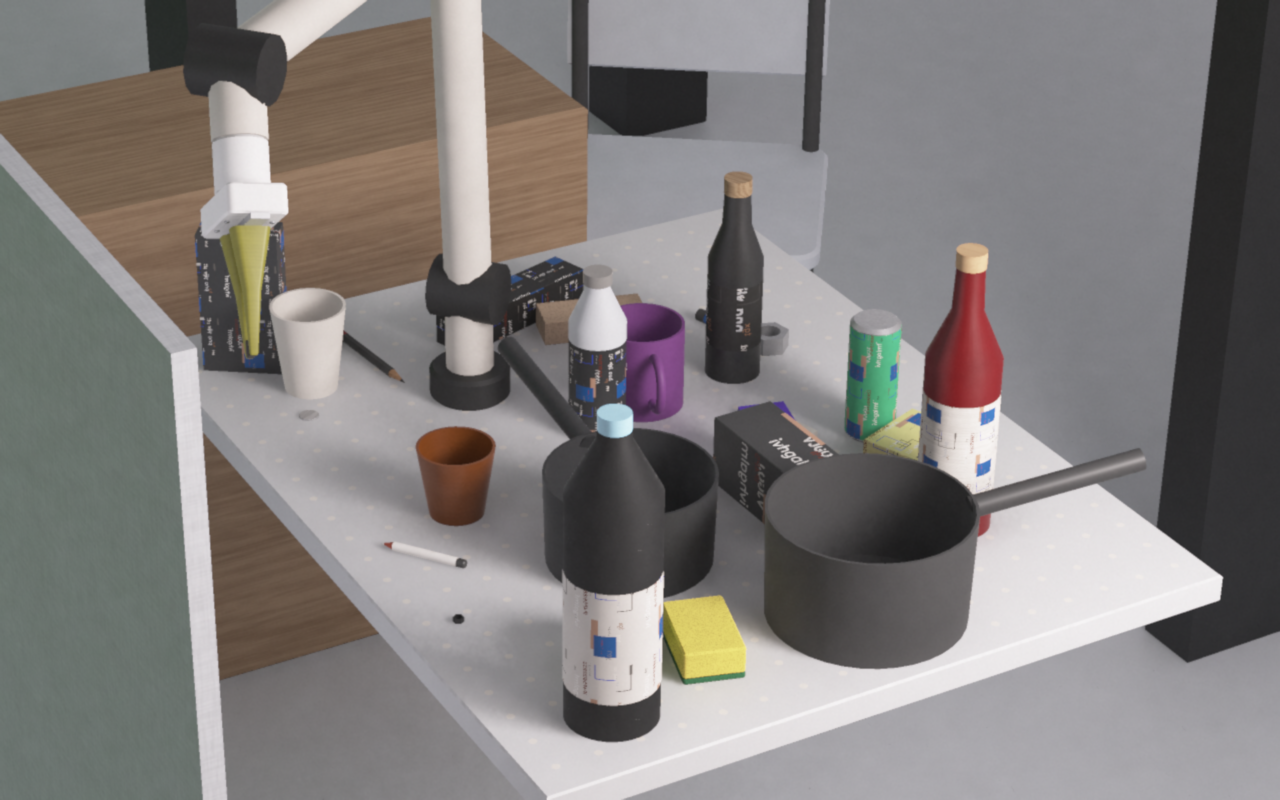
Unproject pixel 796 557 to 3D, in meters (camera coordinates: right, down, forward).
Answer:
(0.143, 0.144, 2.737)

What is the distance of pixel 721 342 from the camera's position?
3208 millimetres

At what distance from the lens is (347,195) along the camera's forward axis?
4114 mm

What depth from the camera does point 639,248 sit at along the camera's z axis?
3511mm

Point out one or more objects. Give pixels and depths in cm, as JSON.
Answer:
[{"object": "bottle", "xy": [734, 289], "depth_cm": 317.3}]

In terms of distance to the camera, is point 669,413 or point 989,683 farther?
point 989,683

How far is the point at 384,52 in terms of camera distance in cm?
441.5

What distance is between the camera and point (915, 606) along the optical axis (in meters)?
2.735

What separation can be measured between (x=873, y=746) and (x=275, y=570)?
89.4 centimetres

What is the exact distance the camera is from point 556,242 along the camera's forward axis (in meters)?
4.328

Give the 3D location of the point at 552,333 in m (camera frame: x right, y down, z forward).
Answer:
(-0.096, -0.073, 3.294)

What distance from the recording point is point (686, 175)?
4821 mm

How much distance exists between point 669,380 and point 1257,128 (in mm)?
1234

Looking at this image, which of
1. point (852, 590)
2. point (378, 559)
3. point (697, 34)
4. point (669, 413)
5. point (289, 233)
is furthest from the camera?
point (697, 34)

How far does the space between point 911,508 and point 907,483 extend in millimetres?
27

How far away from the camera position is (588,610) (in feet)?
8.515

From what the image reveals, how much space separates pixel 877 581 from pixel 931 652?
0.352 ft

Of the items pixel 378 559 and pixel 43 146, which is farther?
pixel 43 146
